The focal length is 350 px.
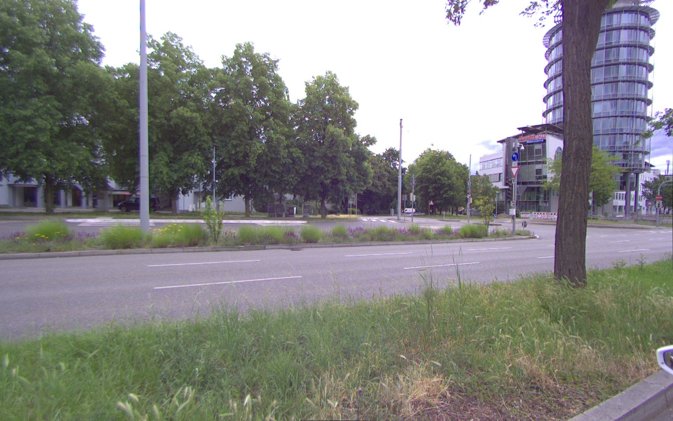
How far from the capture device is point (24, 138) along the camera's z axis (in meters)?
21.8

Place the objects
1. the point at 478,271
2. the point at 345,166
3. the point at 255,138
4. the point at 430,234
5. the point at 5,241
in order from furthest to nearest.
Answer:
the point at 345,166, the point at 255,138, the point at 430,234, the point at 5,241, the point at 478,271

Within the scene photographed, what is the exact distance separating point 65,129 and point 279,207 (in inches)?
813

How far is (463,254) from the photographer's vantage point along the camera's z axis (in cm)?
1226

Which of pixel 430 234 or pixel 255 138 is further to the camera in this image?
pixel 255 138

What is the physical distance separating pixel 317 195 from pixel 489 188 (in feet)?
109

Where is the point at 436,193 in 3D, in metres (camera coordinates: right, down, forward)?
(17.33, -3.31, 61.26)

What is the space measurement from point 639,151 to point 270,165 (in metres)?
81.9

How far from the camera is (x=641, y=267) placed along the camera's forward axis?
8.11 metres

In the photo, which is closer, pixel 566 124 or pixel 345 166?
pixel 566 124

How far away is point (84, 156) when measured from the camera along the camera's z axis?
2570 cm

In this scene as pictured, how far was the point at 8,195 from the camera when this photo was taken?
4384 cm

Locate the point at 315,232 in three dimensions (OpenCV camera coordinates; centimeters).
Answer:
(-106, 84, 1533)

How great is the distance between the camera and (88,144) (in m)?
25.9

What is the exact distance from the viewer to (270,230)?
14.3 metres

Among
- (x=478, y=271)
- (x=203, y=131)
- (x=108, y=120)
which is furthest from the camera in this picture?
(x=203, y=131)

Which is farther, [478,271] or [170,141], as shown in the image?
[170,141]

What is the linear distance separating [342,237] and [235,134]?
18618mm

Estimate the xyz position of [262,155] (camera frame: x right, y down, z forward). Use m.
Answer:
(-6.82, -4.87, 30.55)

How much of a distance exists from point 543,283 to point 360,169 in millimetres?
31515

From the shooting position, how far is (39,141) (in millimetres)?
22407

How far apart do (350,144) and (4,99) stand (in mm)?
25763

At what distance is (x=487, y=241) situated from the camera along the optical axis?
17.6 m
